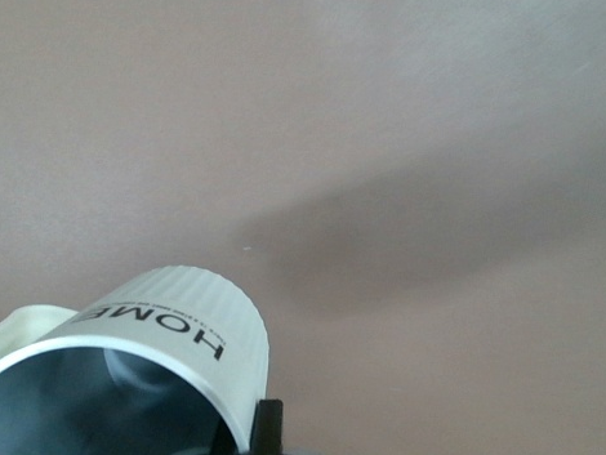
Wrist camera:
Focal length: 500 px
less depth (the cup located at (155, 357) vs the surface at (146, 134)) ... The cup located at (155, 357).
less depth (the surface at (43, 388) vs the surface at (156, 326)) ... The surface at (156, 326).
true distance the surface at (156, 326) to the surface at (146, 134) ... 21 centimeters.
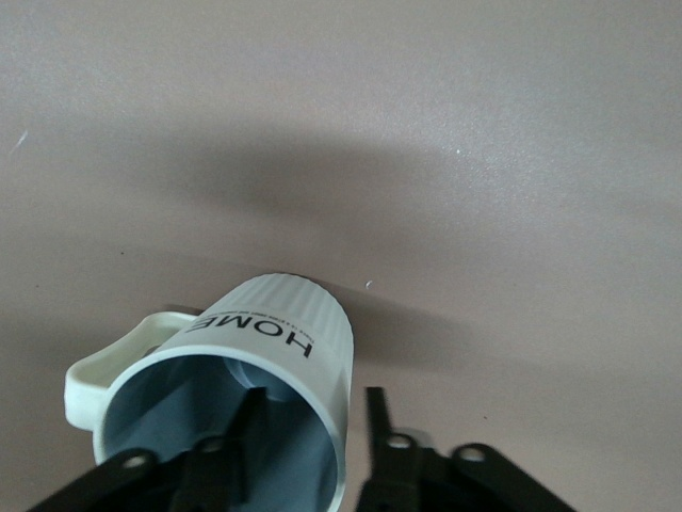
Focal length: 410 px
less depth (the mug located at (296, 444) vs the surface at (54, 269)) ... The mug located at (296, 444).
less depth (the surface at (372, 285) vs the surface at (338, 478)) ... The surface at (338, 478).
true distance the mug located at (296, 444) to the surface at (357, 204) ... 11 centimeters.
